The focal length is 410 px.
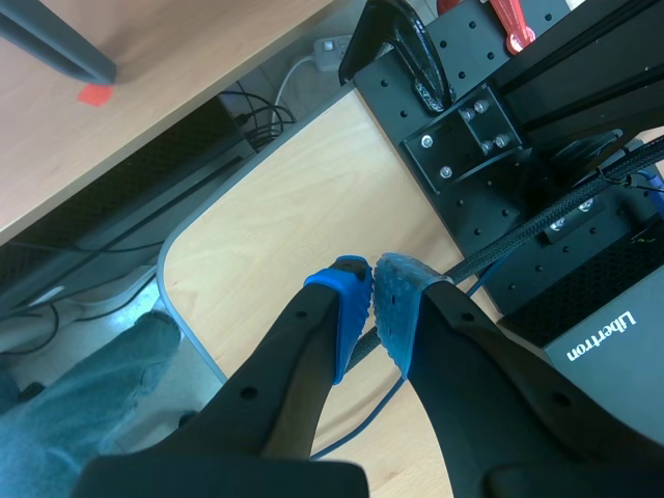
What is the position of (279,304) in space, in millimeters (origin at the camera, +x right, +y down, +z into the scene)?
(-49, 42, 359)

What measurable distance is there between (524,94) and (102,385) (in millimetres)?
789

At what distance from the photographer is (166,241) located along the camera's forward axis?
0.346 m

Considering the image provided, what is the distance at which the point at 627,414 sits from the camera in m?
0.309

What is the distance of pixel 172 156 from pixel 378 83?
0.924 feet

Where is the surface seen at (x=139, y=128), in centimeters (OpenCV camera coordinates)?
(-16.6, -11.0, 34.4)

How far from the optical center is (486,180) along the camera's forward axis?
35.5cm

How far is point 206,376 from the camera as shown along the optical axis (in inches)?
41.05

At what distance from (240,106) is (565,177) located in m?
0.870

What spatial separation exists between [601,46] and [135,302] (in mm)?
1057

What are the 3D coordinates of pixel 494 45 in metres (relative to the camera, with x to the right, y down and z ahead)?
(0.135, -0.180, 0.342)

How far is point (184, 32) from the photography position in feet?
1.111

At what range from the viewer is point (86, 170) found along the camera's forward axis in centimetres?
34.4

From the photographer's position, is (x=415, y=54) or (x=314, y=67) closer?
(x=415, y=54)

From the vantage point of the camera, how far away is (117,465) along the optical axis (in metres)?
0.049

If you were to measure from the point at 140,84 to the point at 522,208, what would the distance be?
1.135ft

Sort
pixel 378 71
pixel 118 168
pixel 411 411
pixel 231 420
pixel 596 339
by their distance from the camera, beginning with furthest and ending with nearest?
pixel 118 168, pixel 411 411, pixel 378 71, pixel 596 339, pixel 231 420

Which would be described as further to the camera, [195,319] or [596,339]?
[195,319]

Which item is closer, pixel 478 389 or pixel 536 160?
pixel 478 389

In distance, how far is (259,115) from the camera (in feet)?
2.890

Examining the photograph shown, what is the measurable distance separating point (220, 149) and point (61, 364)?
0.848 metres

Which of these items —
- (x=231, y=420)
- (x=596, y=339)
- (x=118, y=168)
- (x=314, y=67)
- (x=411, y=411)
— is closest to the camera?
(x=231, y=420)

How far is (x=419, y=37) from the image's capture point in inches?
12.17
